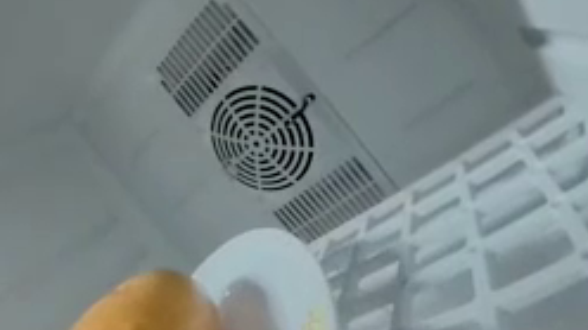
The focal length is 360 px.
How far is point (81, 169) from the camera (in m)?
0.30
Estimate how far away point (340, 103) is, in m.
0.24
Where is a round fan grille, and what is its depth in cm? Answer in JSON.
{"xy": [259, 131], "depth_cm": 24.4}
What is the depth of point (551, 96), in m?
0.18
